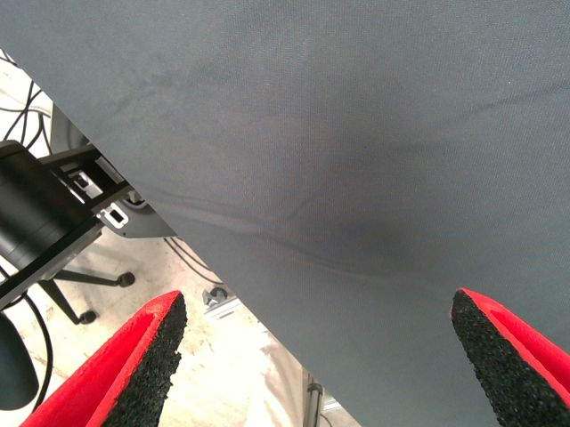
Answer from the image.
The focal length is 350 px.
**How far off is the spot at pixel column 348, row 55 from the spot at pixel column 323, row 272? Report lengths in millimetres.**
140

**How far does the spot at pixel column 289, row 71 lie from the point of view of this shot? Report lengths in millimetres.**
185

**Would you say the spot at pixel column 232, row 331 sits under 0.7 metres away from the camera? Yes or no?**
No.

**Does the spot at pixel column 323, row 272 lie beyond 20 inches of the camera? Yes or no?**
No.

